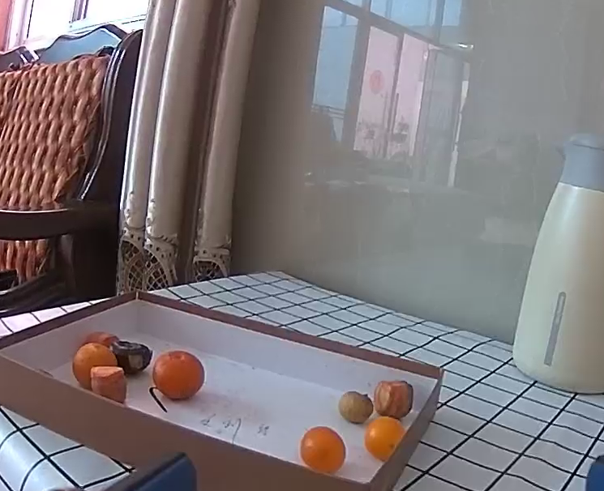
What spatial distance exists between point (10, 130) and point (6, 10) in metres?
0.924

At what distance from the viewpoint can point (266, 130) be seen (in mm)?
992

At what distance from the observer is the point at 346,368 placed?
1.734 feet

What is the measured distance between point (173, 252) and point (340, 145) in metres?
0.317

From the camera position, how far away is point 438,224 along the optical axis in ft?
2.631

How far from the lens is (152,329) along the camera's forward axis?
0.612 m

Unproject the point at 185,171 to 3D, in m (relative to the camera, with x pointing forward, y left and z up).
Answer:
(0.956, 0.189, 0.120)

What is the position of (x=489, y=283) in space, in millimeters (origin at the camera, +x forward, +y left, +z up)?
(756, -242, -47)

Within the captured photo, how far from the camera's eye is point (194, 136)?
37.81 inches

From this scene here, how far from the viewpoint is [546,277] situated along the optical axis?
0.591m

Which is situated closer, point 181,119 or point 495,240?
point 495,240

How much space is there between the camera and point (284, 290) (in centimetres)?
85.5

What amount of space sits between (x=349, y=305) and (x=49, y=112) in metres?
0.793

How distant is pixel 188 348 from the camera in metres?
0.594

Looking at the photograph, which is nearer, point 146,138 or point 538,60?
point 538,60

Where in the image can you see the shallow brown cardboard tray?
[182,441]

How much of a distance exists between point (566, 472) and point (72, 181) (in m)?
0.953

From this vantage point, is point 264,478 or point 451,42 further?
point 451,42
